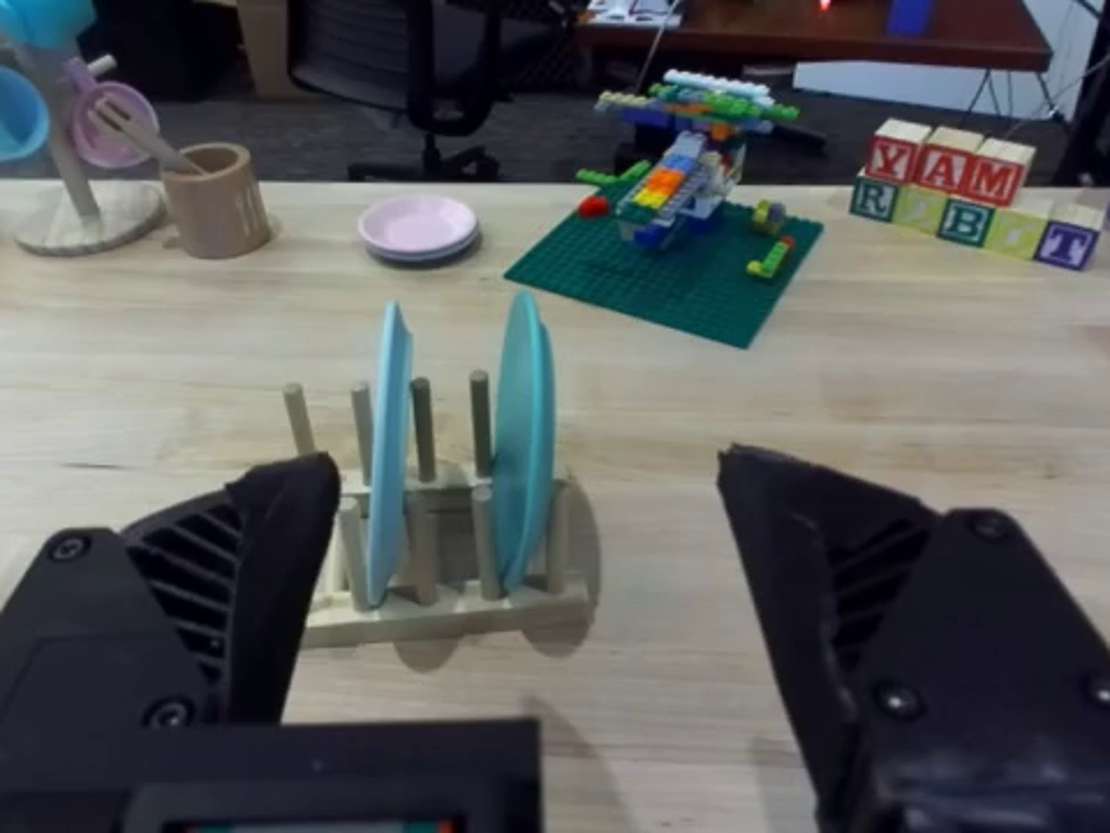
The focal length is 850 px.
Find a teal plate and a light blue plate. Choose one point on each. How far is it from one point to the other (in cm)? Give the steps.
Teal plate: pixel (519, 440), depth ≈ 29.9 cm
Light blue plate: pixel (387, 452), depth ≈ 27.5 cm
Offset across the image ≈ 4.3 cm
Depth offset = 29.9 − 27.5 = 2.4 cm
Straight-line distance = √(offset across the image² + depth offset²) = √(4.3² + 2.4²) = 4.9 cm
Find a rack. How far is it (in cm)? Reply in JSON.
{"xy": [447, 588], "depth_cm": 33.7}
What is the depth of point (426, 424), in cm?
34.5
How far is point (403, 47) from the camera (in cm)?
182.2
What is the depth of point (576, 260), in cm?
54.7
